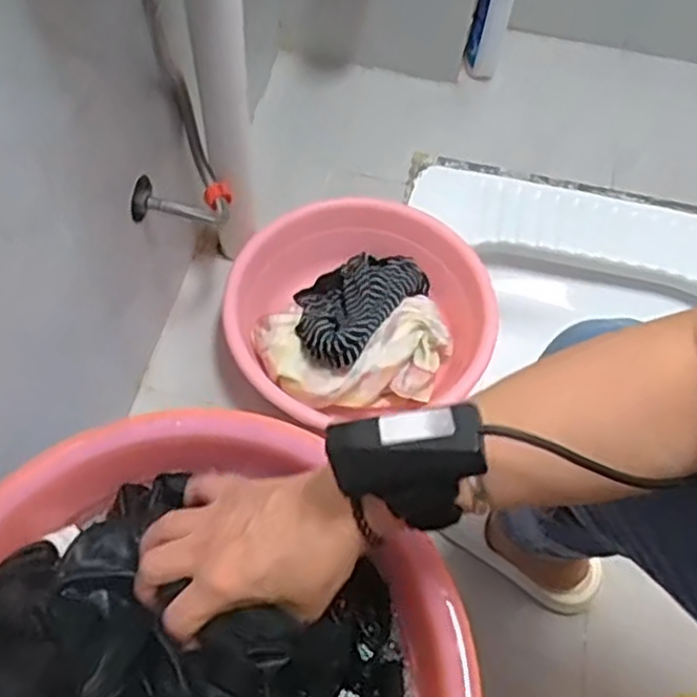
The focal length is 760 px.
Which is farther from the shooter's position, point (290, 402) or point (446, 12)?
point (446, 12)

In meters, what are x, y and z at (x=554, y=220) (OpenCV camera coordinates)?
(0.280, -0.174, 1.035)

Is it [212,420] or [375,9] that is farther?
[375,9]

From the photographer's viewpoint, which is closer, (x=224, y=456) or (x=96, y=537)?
(x=96, y=537)

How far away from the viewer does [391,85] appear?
117.2 cm

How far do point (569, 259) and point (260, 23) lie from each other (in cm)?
56.4

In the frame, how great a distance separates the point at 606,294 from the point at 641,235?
0.090 meters

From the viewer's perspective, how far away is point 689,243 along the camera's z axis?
1.023 meters

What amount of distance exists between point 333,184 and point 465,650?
2.691 feet

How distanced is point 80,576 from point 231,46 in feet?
1.705

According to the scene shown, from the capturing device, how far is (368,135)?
1265mm

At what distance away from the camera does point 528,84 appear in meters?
1.211

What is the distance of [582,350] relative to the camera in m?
0.377

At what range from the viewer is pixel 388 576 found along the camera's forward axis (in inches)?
20.79

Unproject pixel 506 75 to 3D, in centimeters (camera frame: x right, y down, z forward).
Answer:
(24.7, -42.9, 118.5)

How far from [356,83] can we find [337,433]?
0.945 m

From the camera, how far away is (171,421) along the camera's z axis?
0.529 m

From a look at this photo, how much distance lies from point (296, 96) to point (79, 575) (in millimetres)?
938

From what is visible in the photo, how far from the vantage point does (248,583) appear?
1.273 ft

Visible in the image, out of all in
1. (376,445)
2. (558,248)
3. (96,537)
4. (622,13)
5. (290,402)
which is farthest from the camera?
(622,13)

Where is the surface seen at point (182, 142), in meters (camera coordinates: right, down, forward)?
(-0.177, -0.219, 0.790)

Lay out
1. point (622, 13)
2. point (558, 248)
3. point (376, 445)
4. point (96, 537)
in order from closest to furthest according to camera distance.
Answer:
point (376, 445) < point (96, 537) < point (558, 248) < point (622, 13)

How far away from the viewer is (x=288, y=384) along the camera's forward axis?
81.8 centimetres
